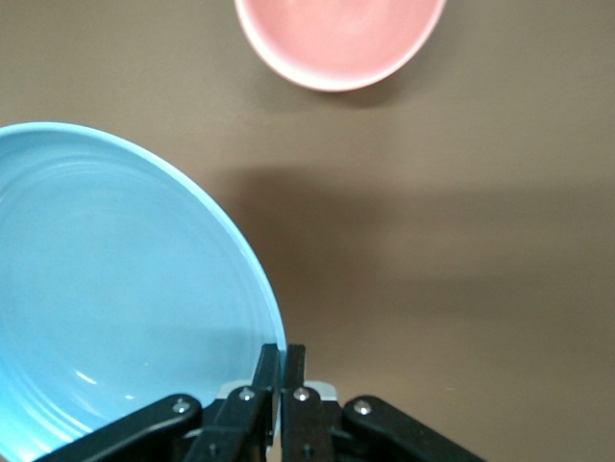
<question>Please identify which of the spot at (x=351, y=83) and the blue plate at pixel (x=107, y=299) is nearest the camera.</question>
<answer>the blue plate at pixel (x=107, y=299)</answer>
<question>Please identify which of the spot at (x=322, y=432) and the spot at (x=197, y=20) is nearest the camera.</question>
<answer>the spot at (x=322, y=432)</answer>
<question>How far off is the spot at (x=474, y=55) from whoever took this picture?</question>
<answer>282 millimetres</answer>
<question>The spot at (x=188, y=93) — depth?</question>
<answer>313 millimetres</answer>
